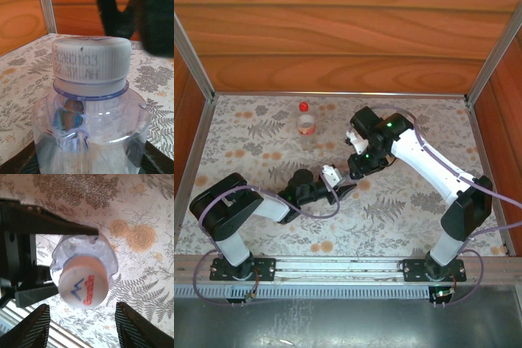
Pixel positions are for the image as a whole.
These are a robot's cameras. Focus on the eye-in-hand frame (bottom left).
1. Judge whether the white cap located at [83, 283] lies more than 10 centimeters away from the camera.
no
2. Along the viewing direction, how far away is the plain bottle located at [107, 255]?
10.9 centimeters
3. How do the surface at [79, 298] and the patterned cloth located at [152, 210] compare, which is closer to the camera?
the surface at [79, 298]
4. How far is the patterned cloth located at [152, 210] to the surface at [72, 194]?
13.5 centimeters
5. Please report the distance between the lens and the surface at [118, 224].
24.5 centimeters
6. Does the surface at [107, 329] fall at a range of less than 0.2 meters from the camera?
no
